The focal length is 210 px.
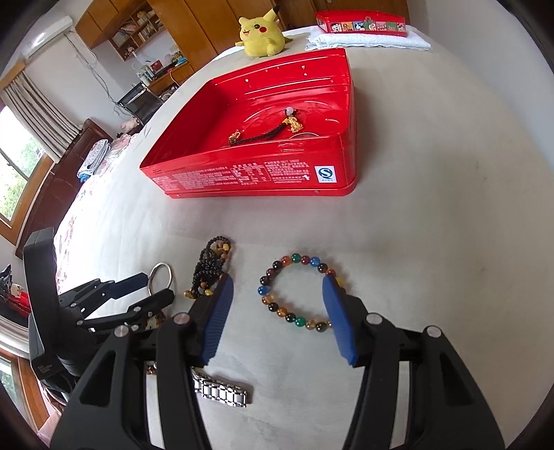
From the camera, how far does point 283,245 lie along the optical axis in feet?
0.593

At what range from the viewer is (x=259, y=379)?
0.132m

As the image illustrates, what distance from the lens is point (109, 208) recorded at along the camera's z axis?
361 mm

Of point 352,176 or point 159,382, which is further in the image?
point 352,176

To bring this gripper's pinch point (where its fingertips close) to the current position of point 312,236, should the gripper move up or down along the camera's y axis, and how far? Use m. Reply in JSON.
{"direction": "up", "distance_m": 0.029}

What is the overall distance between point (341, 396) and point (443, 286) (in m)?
0.108

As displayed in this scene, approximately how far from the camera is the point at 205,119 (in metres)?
0.318

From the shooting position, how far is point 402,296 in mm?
128

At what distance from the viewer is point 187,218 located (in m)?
0.239

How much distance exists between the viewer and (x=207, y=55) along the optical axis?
5.199 ft

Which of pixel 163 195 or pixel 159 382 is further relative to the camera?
pixel 163 195

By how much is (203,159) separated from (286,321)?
0.509 ft

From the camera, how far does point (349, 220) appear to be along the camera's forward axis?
171 mm

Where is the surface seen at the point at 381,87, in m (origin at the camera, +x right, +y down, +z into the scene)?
(0.160, -0.217, 0.247)

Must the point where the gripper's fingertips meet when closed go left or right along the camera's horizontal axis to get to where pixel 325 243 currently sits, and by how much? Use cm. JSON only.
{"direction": "right", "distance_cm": 3.8}

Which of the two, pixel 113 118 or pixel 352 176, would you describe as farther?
pixel 113 118

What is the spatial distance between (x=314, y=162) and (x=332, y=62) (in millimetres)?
226

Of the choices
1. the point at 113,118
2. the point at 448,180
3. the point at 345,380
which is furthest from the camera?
the point at 113,118

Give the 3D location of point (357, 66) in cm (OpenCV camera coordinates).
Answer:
(15.3, -31.0, 30.1)

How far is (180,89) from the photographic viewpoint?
0.623 m

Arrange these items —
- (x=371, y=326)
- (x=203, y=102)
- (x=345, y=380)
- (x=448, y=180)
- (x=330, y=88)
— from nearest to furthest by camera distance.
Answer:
(x=371, y=326) → (x=345, y=380) → (x=448, y=180) → (x=330, y=88) → (x=203, y=102)

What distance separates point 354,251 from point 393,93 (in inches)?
10.02

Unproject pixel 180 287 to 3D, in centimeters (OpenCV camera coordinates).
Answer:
(-10.0, 6.2, 19.7)

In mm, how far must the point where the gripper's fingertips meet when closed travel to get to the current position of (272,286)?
39

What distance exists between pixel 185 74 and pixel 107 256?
247.4 centimetres

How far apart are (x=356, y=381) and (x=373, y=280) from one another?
0.248 ft

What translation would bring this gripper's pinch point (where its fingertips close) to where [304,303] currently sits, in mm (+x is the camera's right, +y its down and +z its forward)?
(19, 20, 22)
